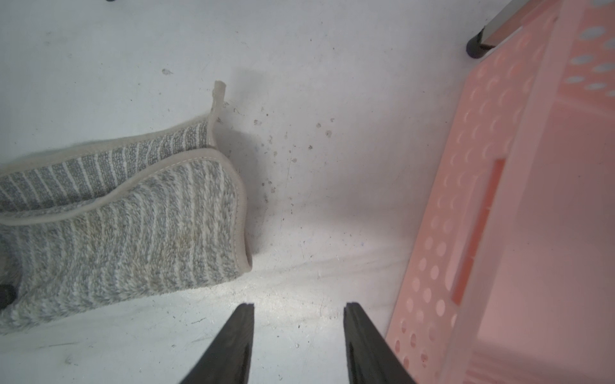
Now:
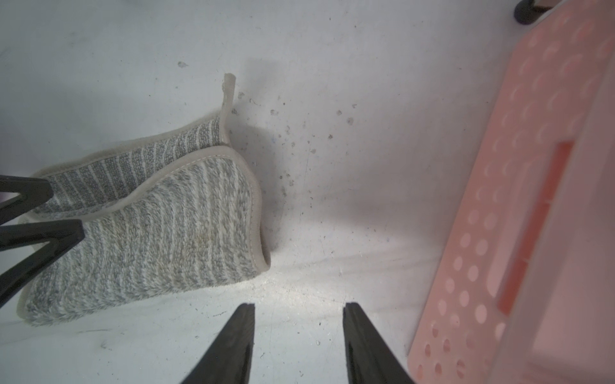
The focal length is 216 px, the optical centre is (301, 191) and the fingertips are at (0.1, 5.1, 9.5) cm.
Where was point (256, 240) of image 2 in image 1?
[240, 240]
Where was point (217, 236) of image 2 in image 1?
[201, 236]
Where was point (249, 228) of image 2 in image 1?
[233, 228]
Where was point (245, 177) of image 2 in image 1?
[231, 179]
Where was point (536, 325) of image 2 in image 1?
[480, 313]
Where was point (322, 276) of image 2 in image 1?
[301, 280]
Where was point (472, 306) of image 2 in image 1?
[433, 301]
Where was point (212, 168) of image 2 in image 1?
[198, 169]
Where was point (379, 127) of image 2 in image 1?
[354, 140]
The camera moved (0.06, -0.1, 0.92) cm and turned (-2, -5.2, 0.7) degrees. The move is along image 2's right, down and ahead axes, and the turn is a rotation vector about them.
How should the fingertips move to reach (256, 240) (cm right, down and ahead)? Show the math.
In image 1: (240, 240)
Lens distortion: small
With the camera's turn undone = (240, 240) rotated by (2, 5.2, -0.7) degrees = (262, 232)
Parallax in y = 232 - 240 = -8 px, too small to triangulate
Depth ~ 16.2 cm
Right of the camera ~ -3.4 cm
Down from the camera ~ 3.4 cm
From the fingertips = (right, down, depth) - fingertips = (-3.4, 3.4, 16.2) - (0.1, 5.1, 9.5) = (-3.5, -1.7, 6.7) cm
Between the fingers? no
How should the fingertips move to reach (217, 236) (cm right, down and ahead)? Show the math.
In image 1: (201, 236)
Lens distortion: small
With the camera's turn undone = (201, 236) rotated by (2, 5.2, -0.7) degrees = (225, 228)
Parallax in x = 225 - 217 = 8 px, too small to triangulate
Depth ~ 16.8 cm
Right of the camera ~ -6.5 cm
Down from the camera ~ 3.2 cm
From the fingertips = (right, down, depth) - fingertips = (-6.5, 3.2, 16.8) - (0.1, 5.1, 9.5) = (-6.6, -1.9, 7.3) cm
Between the fingers? no
